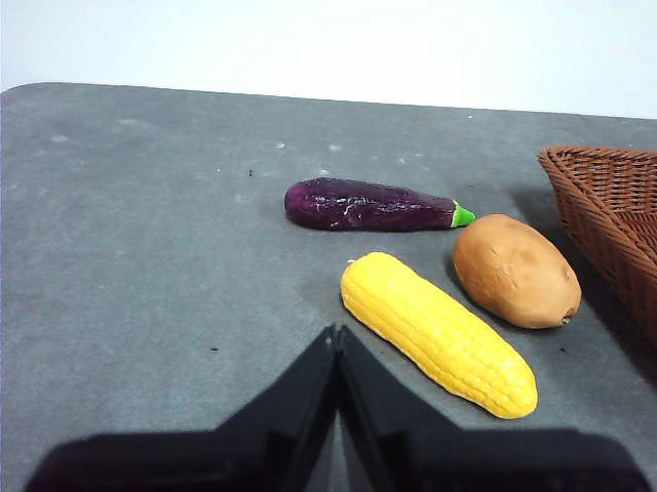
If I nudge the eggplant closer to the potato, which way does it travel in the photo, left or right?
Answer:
Right
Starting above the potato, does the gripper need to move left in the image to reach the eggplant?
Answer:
Yes
